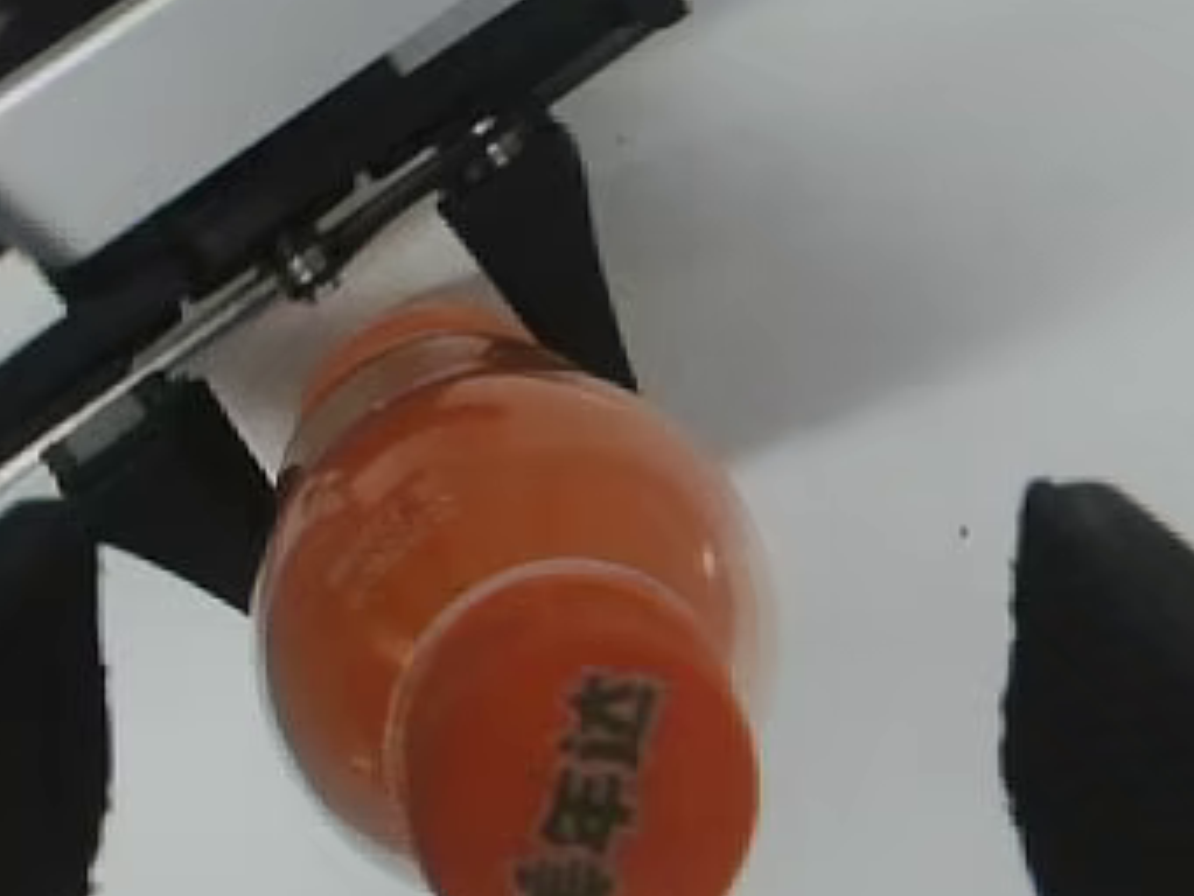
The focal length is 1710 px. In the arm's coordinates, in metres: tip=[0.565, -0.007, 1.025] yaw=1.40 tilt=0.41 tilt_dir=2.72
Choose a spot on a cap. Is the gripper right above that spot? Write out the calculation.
Cap: at (582, 768)
Where the gripper would land: (550, 580)
Error right in the image ≈ 0.002 m
Error up in the image ≈ -0.013 m
Image right, in the arm's axes = (cos(yaw), sin(yaw)) = (cos(1.40), sin(1.40)) = (0.170, 0.985)
Image up, in the arm's axes = (-sin(yaw), cos(yaw)) = (-0.985, 0.170)
Move = error right × image right + error up × image up = 0.002 × (0.170, 0.985) + (-0.013) × (-0.985, 0.170) = (0.013, 0.000) m
Target = tip + move = (0.565, -0.007) + (0.013, 0.000) = (0.578, -0.007) m
Length of the move = √(0.013² + 0.000²) = 0.013 m
Lined up (within 0.02 m)? 0.013 < 0.02, so yes
